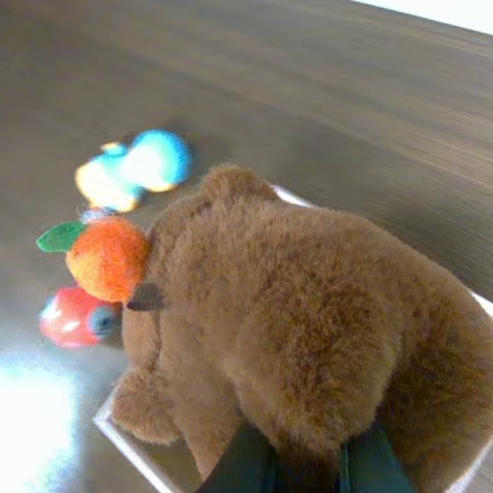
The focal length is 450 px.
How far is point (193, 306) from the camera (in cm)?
9.6
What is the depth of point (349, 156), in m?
0.418
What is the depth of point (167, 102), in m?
0.510
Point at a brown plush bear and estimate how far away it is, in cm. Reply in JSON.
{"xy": [312, 344], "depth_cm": 7.7}
